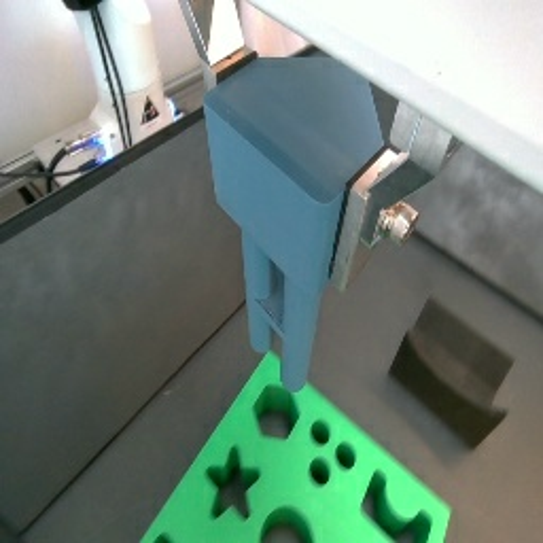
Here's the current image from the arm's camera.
**Question:** The spot at pixel x=68, y=81: less than 30 cm from camera? Reply YES or NO.
**Answer:** NO

**Question:** closer to camera: the spot at pixel x=404, y=327 or the spot at pixel x=259, y=100?
**Answer:** the spot at pixel x=259, y=100

**Question:** What's the 3D distance the spot at pixel x=259, y=100 to the spot at pixel x=404, y=327 in centimeters?
**Answer:** about 43.5 cm

